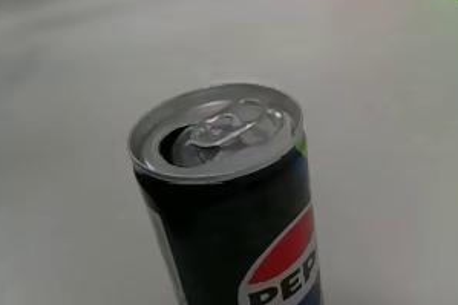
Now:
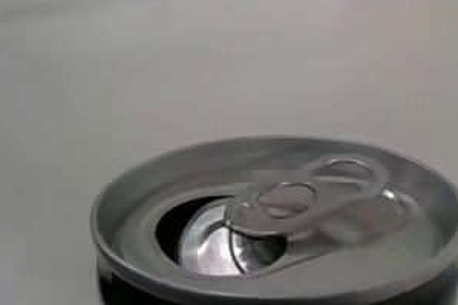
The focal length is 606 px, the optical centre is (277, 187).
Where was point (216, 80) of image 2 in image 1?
[210, 65]
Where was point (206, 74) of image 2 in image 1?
[202, 61]
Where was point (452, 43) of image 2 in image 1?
[399, 26]
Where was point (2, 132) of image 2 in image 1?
[49, 112]
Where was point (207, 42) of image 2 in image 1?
[204, 36]
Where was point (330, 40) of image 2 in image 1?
[301, 29]
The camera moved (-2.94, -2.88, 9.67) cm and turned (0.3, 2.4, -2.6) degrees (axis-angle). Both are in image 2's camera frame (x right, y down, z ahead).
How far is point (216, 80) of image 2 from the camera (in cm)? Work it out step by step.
Same point in image 1: (210, 65)
Lens distortion: small
Corrected for the turn = (210, 65) rotated by (-0.3, -2.4, 2.6) degrees = (190, 64)
Disparity in x = 190 - 216 = -26 px
Pixels from centre = 190 - 277 = -87 px
Depth = (focal length * move right - pixels from centre * move ahead) / disparity = (606 * (-2.94) - (-87) * 9.67) / (-26) = (-1781.64 - (-841.29)) / (-26) = -940.35 / (-26) = 36.2 cm
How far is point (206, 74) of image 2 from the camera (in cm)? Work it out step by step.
Same point in image 1: (202, 61)
Lens distortion: small
Corrected for the turn = (202, 61) rotated by (-0.3, -2.4, 2.6) degrees = (182, 60)
Disparity in x = 182 - 206 = -24 px
Pixels from centre = 182 - 277 = -95 px
Depth = (focal length * move right - pixels from centre * move ahead) / disparity = (606 * (-2.94) - (-95) * 9.67) / (-24) = (-1781.64 - (-918.65)) / (-24) = -862.99 / (-24) = 36.0 cm
